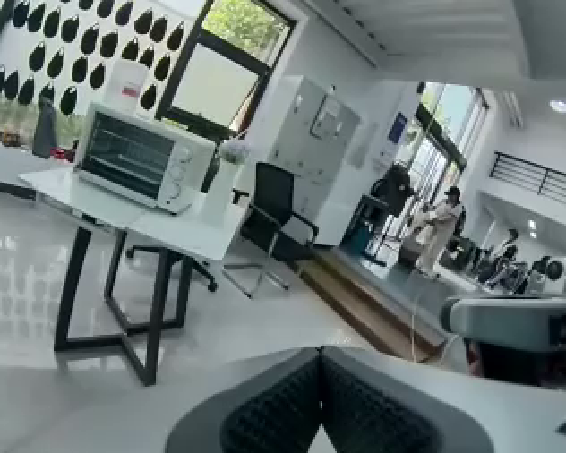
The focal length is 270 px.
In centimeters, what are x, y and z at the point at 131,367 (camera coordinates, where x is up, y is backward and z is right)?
(-63.6, -109.8, -69.9)

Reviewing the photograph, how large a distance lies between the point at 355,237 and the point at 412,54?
2.618m

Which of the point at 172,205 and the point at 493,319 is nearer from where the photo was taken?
the point at 493,319

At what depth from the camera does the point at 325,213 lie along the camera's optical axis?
3215 millimetres

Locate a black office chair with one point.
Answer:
[273,208]

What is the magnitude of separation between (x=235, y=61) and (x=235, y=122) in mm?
672

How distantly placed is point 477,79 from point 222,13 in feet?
8.983

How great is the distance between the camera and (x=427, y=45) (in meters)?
2.469

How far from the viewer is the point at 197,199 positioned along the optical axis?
49.76 inches

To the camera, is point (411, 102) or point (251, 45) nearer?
point (251, 45)

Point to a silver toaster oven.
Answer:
(144, 154)

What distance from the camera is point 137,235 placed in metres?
0.730

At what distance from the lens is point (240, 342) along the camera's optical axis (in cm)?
155.3

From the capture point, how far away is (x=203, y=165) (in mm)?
1068

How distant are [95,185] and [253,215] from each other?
1322 millimetres

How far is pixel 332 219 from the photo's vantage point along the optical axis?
330.5 cm

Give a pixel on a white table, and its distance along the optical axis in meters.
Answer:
[167,231], 0.802 meters

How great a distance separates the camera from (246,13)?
249.2 centimetres

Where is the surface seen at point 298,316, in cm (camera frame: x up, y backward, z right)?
(-70.1, -205.7, 10.9)

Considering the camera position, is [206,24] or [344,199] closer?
[206,24]
